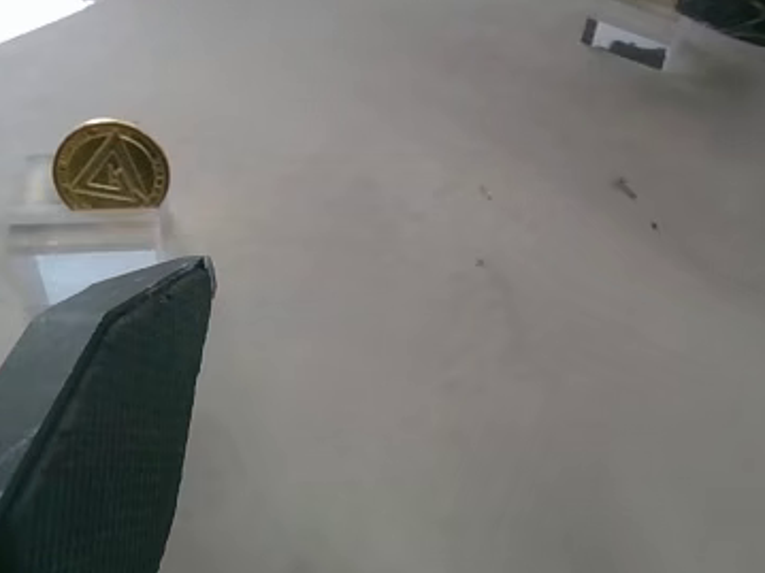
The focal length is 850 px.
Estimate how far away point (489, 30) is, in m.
0.281
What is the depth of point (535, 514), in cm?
15.8
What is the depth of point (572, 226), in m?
0.219
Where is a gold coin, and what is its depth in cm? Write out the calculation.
Pixel: (107, 165)
Opposite edges: (53, 166), (166, 162)
Size in pixels = √((166 − 53)² + (166 − 162)²) = 113 px
Physical size ≈ 2.3 cm
Depth = focal length × physical size ÷ size in pixels = 850 × 2.3 ÷ 113 = 17.3 cm
